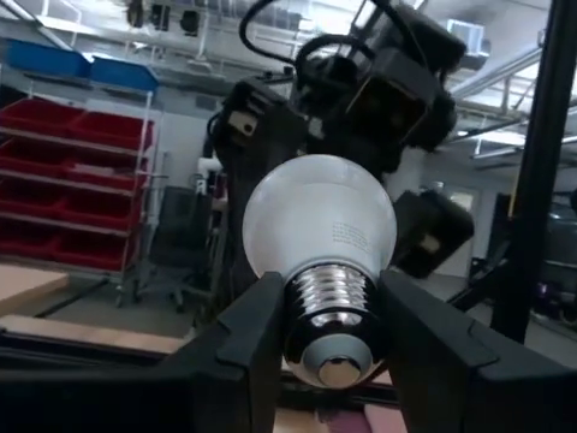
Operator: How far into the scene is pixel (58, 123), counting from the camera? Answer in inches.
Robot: Maybe 117.5 inches.
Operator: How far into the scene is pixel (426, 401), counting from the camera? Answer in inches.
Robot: Maybe 2.9 inches.
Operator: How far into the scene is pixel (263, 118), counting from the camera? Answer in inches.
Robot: Maybe 9.4 inches.
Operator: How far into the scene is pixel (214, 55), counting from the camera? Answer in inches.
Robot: Maybe 160.7 inches.
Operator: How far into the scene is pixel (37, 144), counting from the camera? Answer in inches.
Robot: Maybe 117.1 inches.
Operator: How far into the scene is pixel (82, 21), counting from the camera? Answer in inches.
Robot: Maybe 154.0 inches.
